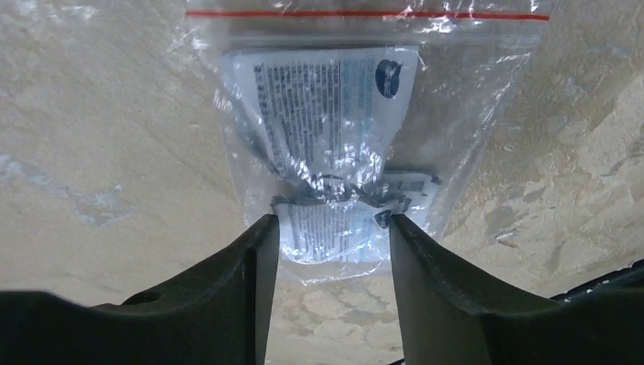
Distance from camera: which is greater, the point at (262, 165) or the point at (354, 346)? Reply in plain English. the point at (354, 346)
Identify the one closer to the camera: the table at pixel (79, 91) or the point at (596, 232). Reply in plain English. It looks like the table at pixel (79, 91) is nearer.
Roughly how far is the table at pixel (79, 91) from the point at (530, 250) in the actual scene? (Unit: m) Reply in plain English. 0.196 m
distance camera the point at (530, 250)
(Unit: m) Reply in plain English. I'd say 0.191 m.
What distance separates the point at (480, 264) from the camera? (Unit: m) Reply in plain English. 0.201 m.
Along the viewing direction, how far away is the point at (624, 211)? (Unit: m) Reply in plain English. The point at (624, 211) sits about 0.165 m away.
Would you say the point at (371, 275) lies more than 0.1 m from where the camera is? yep
